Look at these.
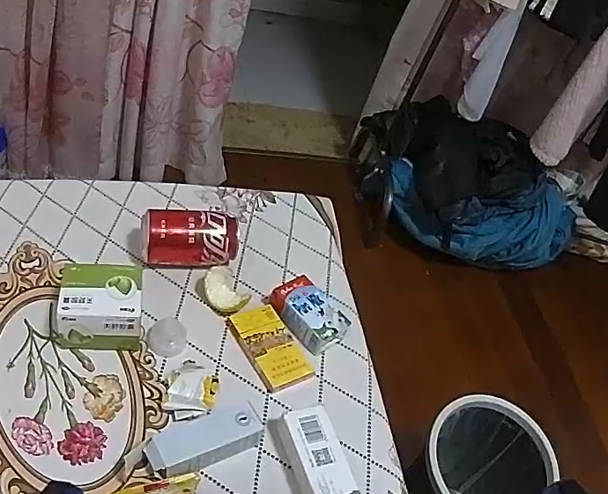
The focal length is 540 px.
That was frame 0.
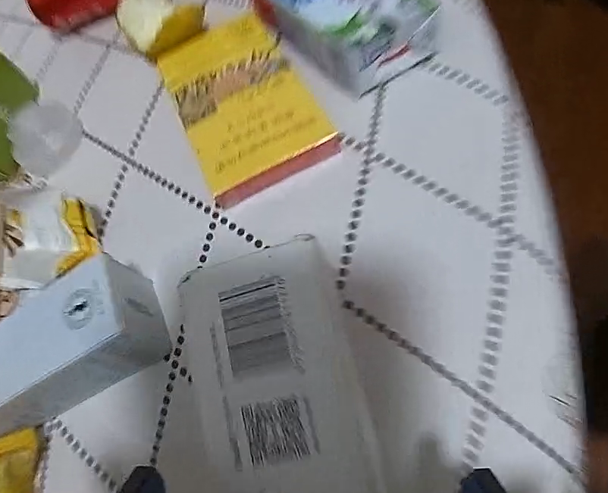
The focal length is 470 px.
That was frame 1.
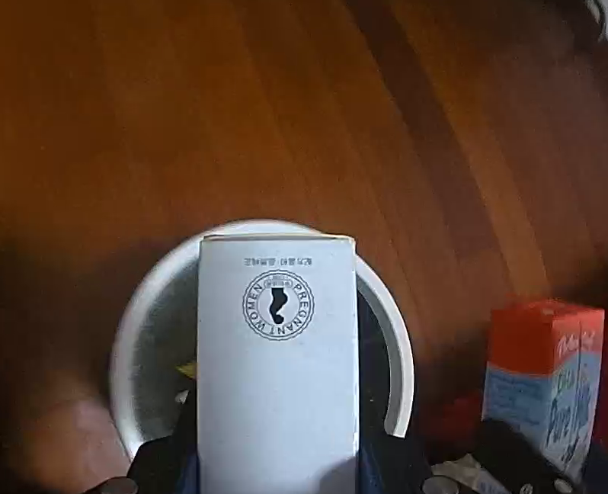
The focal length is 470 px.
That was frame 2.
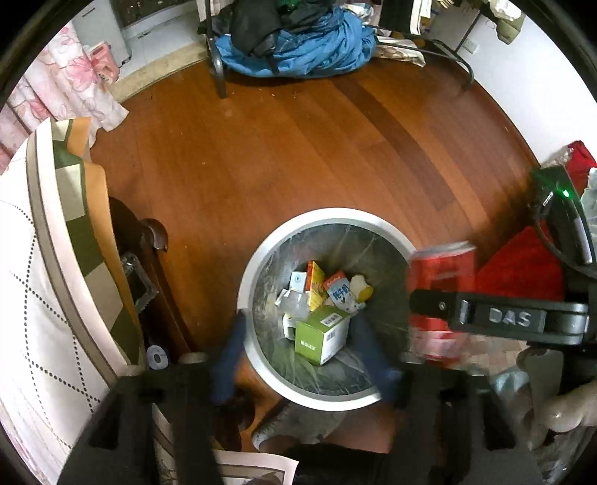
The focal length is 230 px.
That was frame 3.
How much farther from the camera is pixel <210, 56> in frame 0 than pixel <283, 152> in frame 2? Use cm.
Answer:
49.5 centimeters
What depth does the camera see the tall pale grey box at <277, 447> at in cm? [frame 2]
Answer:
9.1 centimeters
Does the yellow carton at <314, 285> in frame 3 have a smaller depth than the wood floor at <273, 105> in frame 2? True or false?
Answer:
True
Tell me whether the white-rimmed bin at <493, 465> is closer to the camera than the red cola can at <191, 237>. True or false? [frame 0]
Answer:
False
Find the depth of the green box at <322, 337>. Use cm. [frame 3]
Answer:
33.0 centimeters
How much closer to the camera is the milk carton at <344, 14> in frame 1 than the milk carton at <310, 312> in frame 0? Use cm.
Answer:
41.8 centimeters
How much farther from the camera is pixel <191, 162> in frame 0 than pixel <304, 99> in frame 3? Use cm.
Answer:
74.4 centimeters
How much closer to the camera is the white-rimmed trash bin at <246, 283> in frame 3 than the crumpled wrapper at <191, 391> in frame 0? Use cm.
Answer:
26.3 centimeters
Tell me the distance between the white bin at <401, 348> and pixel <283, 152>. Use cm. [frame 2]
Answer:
39.9 centimeters
